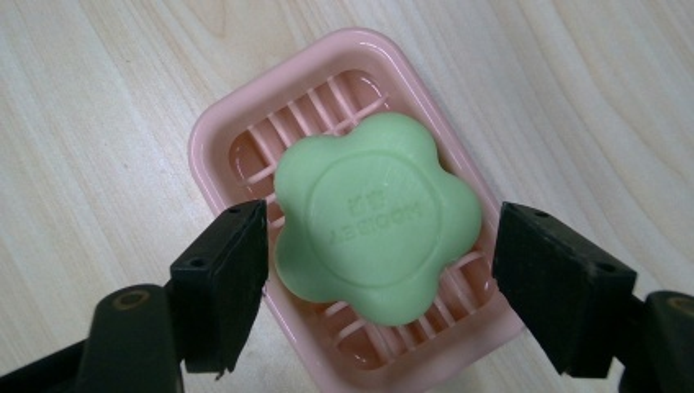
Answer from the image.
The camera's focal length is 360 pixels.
(1) Compare the depth of the green flower-shaped soap near (377, 215) and the table near (99, 99). Which is farther?
Solution: The table.
(2) Compare the depth of the pink dish near (215, 130) and the spot at (603, 71). Which is farther?
Solution: The spot at (603, 71).
(3) Compare the depth of the spot at (184, 333) and the spot at (688, 112). Which is farther?
Solution: The spot at (688, 112).
(4) Compare the depth of the spot at (141, 197) and the spot at (259, 89). Which is farther?
Solution: The spot at (141, 197).
(5) Can you estimate how far the spot at (259, 89) is from the table near (99, 99)?
Solution: Looks like 8.9 cm.
(6) Could you estimate how far the spot at (100, 36) is from the camera?
Solution: It's about 15.9 cm away.
(7) Where along the depth axis is the spot at (504, 92), counting from the camera?
Solution: The camera is 15.2 cm from the spot at (504, 92).
(8) need distance the green flower-shaped soap near (377, 215) to the pink dish near (215, 130)
Solution: Straight line: 6.5 cm.
